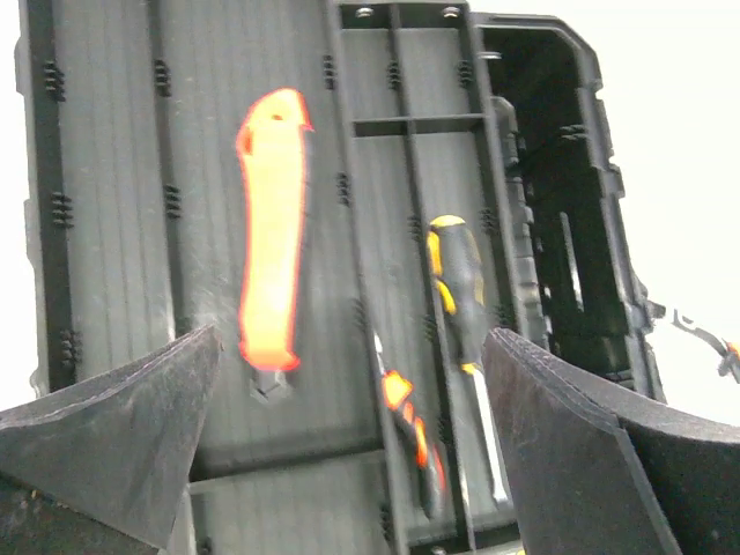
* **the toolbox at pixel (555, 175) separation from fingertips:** 35.6 centimeters.
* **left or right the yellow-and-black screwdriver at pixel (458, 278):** Right.
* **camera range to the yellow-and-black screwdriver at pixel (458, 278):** 29.2 centimeters.
